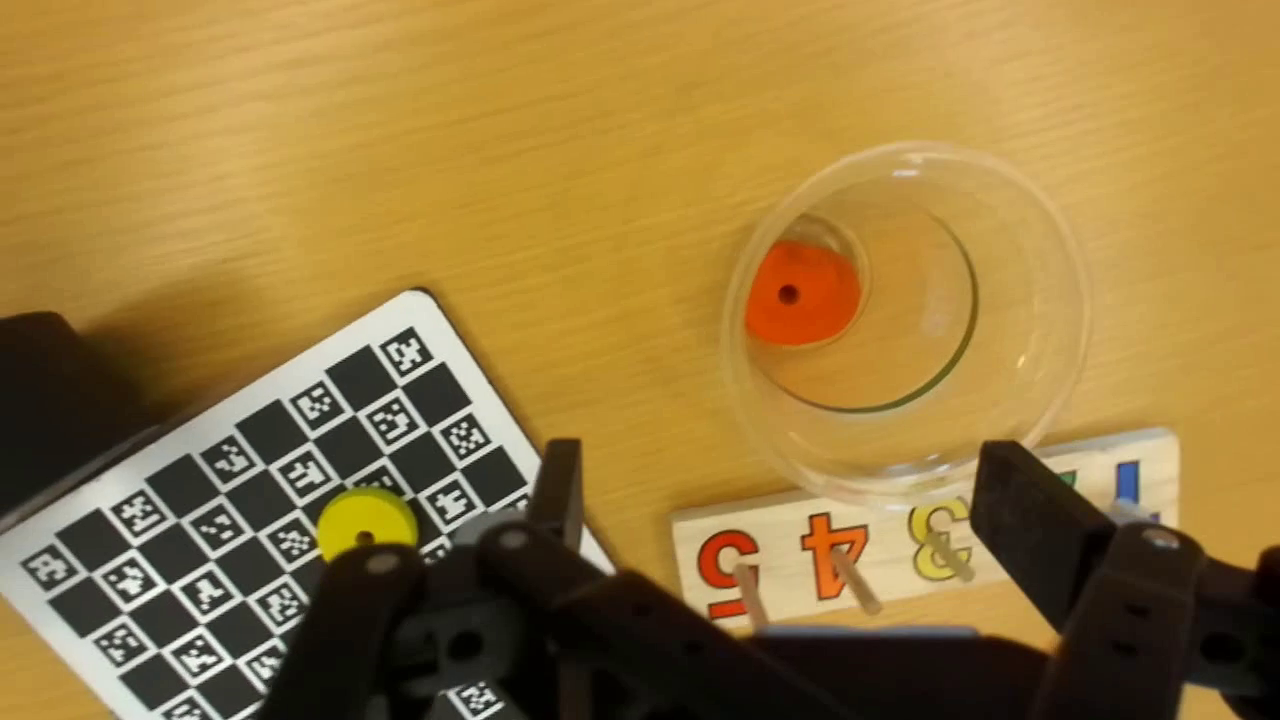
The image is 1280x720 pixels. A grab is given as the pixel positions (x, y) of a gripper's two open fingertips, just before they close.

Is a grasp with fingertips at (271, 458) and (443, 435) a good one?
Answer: No

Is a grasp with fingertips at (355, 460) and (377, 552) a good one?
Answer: Yes

